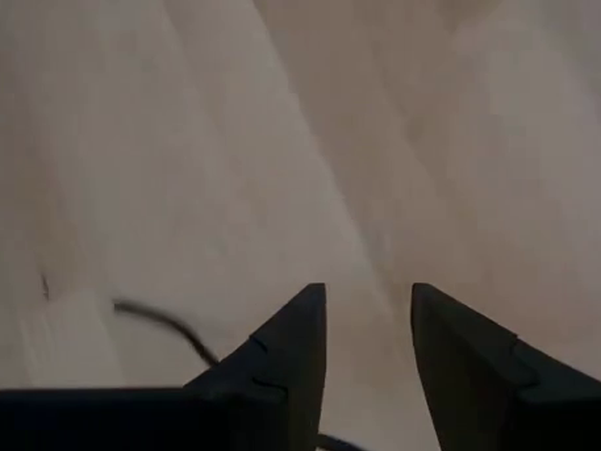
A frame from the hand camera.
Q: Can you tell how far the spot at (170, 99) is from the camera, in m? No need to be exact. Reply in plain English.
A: The camera sees the spot at (170, 99) at a depth of 0.22 m.
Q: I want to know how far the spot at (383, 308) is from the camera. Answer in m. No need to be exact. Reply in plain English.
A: From the lens, the spot at (383, 308) is about 0.20 m away.
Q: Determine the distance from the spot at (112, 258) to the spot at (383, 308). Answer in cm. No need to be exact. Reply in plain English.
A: As the crow flies, the spot at (112, 258) to the spot at (383, 308) is 13 cm.
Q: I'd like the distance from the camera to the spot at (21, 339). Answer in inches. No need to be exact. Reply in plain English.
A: The spot at (21, 339) sits 9 in from the camera.
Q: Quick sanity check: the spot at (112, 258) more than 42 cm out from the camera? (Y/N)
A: N.
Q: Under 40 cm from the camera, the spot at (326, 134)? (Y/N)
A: Y.
